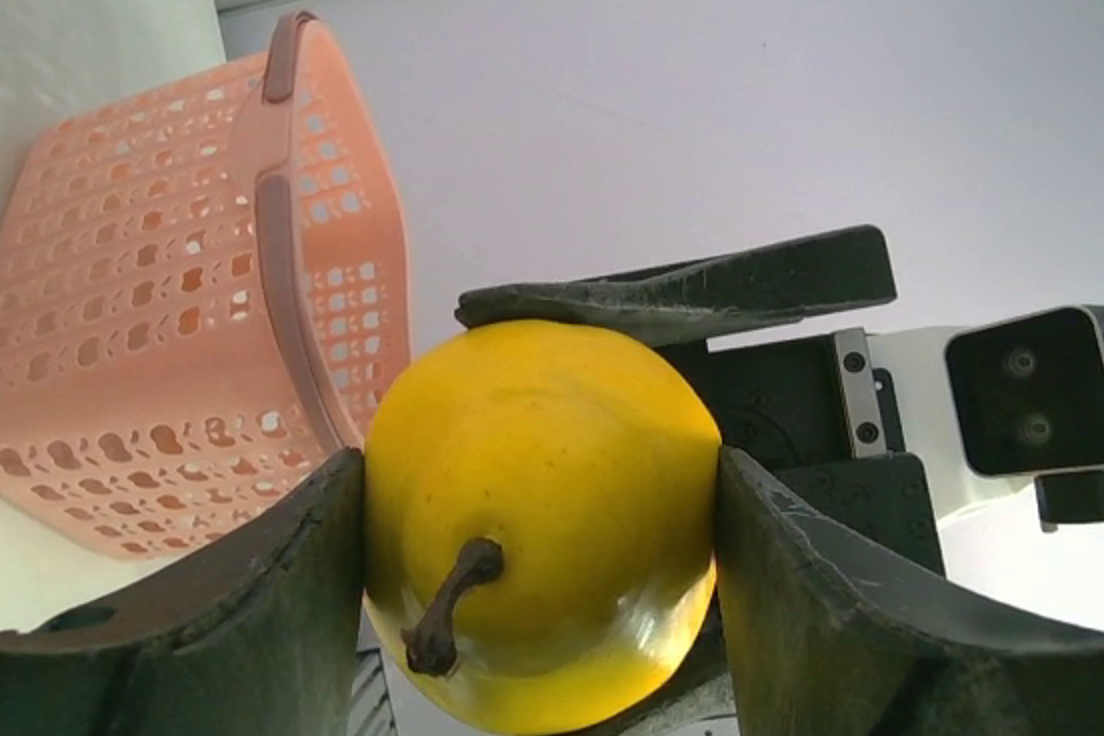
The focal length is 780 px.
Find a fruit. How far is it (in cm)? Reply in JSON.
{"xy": [543, 457], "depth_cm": 12.2}
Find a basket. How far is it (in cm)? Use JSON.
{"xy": [187, 333], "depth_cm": 31.6}
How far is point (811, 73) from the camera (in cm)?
84.1
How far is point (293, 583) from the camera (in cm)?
9.2
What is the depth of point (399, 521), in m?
0.125
